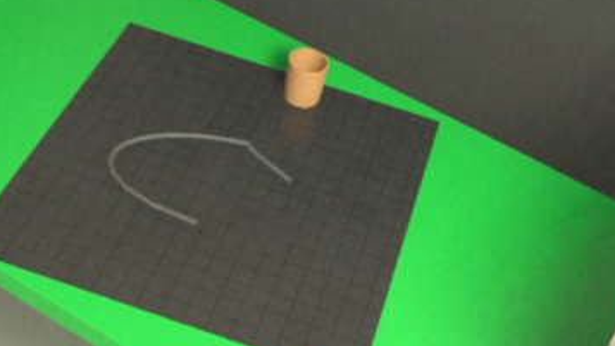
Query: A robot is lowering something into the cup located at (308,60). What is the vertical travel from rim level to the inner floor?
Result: 5 centimeters.
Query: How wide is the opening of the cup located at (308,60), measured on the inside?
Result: 4 centimeters.
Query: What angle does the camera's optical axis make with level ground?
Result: 43°.
